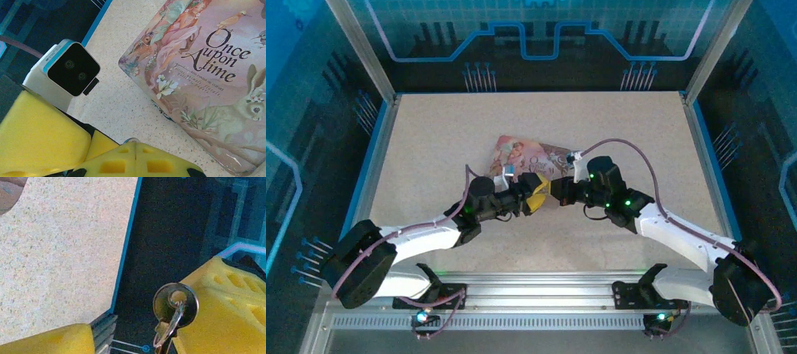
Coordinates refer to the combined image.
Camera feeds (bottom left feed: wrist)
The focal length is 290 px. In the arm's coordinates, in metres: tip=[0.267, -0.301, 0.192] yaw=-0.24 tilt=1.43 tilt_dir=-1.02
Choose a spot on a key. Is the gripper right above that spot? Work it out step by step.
Key: pixel (176, 303)
Where the gripper would land: (181, 339)
Gap right in the picture ≈ 0.010 m
Gap up in the picture ≈ 0.004 m
Picture right, in the arm's axes = (cos(yaw), sin(yaw)) = (cos(-0.24), sin(-0.24)) = (0.971, -0.238)
Picture up, in the arm's axes = (-sin(yaw), cos(yaw)) = (0.238, 0.971)
Move = gap right · picture right + gap up · picture up = 0.010 · (0.971, -0.238) + 0.004 · (0.238, 0.971) = (0.011, 0.002) m
Target = tip + move = (0.267, -0.301) + (0.011, 0.002) = (0.278, -0.299) m
Distance to move = √(0.011² + 0.002²) = 0.011 m
Lined up (within 0.02 m)? 0.011 < 0.02, so yes
